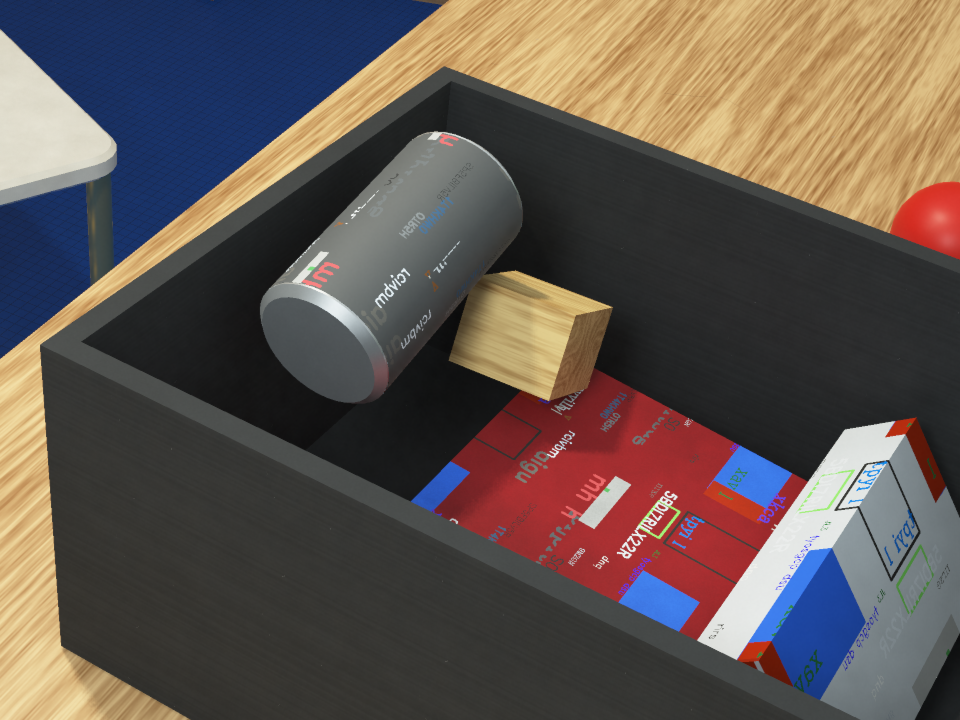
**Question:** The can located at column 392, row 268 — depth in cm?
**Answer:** 72.7 cm

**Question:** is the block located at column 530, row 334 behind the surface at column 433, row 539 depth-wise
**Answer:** Yes

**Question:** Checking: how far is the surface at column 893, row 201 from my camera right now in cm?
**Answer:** 115.7 cm

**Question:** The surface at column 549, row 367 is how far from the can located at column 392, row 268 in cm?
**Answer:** 10.3 cm

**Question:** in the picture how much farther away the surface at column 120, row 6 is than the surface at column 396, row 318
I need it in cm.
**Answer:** 244.5 cm

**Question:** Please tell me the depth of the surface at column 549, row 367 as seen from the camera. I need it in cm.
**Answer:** 79.0 cm

